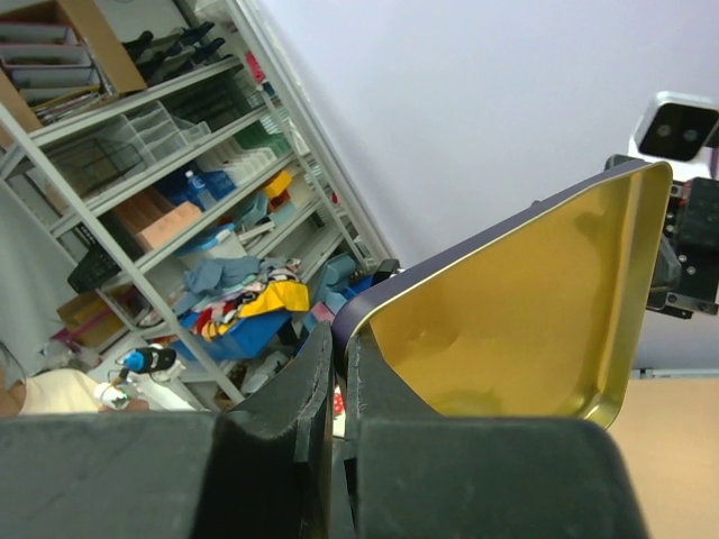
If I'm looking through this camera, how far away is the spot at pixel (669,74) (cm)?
52 cm.
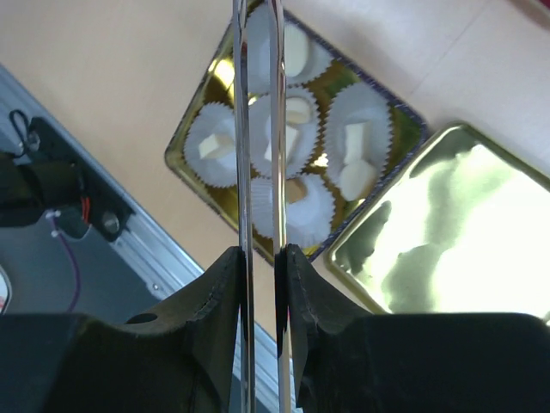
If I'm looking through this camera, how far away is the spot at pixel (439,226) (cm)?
28 cm.
